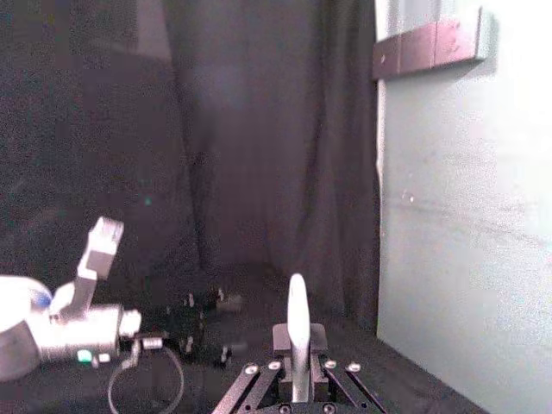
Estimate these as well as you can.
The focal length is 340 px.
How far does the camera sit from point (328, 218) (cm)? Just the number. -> 92.4
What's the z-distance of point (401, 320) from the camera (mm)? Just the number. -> 905
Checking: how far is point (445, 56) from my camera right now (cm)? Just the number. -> 66.4
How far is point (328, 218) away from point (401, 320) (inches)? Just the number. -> 13.2
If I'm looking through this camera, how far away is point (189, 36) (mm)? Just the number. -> 745
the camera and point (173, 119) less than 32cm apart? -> no
